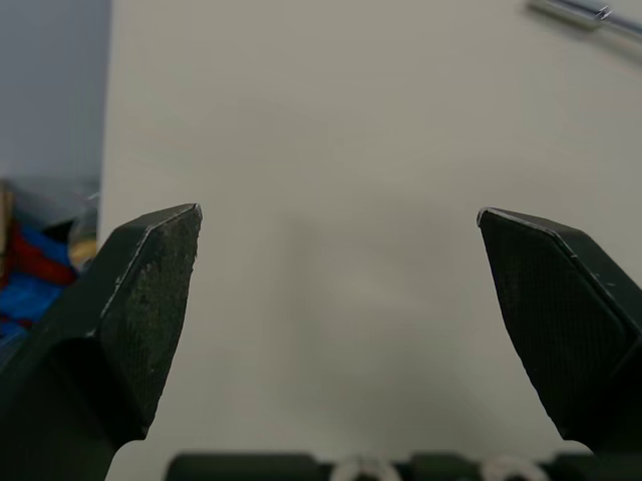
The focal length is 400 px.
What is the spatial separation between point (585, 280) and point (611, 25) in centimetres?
16.0

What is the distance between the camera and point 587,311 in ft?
0.202

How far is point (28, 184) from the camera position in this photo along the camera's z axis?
0.852 meters

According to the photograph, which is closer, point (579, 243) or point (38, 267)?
point (579, 243)

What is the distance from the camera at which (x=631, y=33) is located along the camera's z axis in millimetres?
157

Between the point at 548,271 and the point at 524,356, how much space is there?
0.019 metres

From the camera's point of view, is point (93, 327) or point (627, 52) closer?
point (93, 327)

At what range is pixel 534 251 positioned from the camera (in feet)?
0.247

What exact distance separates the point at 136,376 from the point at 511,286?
75 mm

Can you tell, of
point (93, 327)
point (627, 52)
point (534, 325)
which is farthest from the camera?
point (627, 52)

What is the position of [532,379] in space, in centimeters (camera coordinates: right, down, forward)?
(4.1, 2.7, 7.5)

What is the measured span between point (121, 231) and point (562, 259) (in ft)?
0.255

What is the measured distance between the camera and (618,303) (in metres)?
0.057

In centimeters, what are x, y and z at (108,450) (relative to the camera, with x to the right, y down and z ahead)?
(-3.5, 3.5, 6.3)

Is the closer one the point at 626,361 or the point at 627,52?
the point at 626,361

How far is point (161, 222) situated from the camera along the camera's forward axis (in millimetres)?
75

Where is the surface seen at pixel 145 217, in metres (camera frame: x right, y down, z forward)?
(-0.036, -0.004, 0.081)

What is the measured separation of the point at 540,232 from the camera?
74mm

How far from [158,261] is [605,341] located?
2.94 inches

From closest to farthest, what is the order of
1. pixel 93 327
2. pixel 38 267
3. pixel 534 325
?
pixel 93 327
pixel 534 325
pixel 38 267

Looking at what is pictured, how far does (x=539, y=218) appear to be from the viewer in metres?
0.083

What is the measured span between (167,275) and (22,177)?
1.004 meters

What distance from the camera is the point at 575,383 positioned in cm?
6.4
